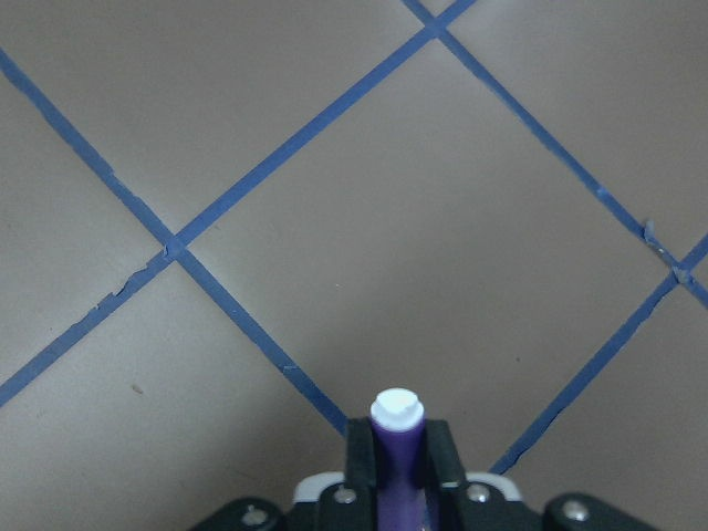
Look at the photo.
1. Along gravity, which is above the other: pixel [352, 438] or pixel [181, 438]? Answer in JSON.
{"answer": "pixel [352, 438]"}
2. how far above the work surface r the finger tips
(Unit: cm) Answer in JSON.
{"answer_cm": 16.5}
